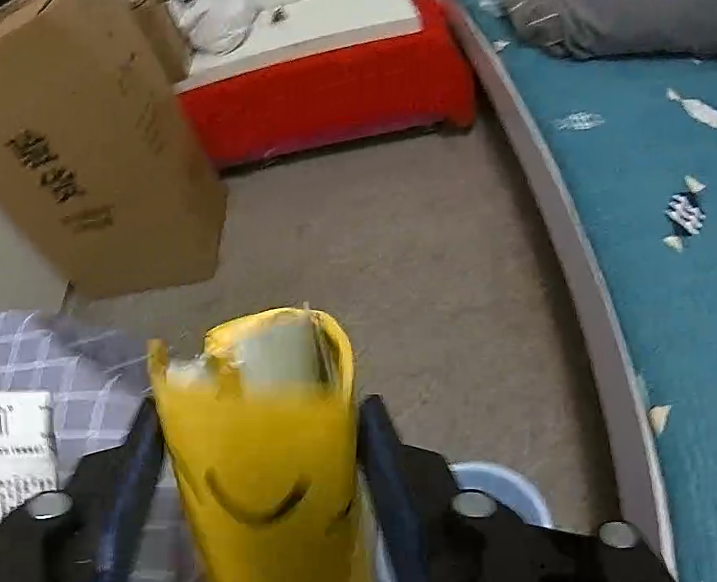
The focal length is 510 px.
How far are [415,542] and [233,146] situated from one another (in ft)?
4.719

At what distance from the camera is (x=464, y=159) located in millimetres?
1399

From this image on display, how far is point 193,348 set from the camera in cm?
120.6

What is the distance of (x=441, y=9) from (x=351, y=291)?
34.17 inches

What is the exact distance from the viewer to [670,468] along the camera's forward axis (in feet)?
1.598

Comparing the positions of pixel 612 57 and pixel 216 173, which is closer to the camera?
pixel 612 57

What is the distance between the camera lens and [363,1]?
4.205ft

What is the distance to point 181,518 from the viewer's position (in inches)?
11.12

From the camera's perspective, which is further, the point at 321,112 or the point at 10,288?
the point at 321,112

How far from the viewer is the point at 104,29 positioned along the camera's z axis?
865 mm

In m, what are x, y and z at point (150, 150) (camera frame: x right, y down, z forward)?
(-0.451, -0.314, 1.025)

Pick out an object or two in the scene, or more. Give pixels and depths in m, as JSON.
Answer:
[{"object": "crumpled yellow bag", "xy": [267, 498], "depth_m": 0.089}]

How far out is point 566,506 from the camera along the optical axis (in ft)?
2.783

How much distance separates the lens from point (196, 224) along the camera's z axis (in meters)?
1.233

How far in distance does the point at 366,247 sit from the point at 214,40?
2.313ft

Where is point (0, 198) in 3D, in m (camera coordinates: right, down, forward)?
(-0.865, -0.230, 1.002)

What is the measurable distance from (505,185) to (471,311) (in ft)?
1.322

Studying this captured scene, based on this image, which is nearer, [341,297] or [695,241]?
[695,241]
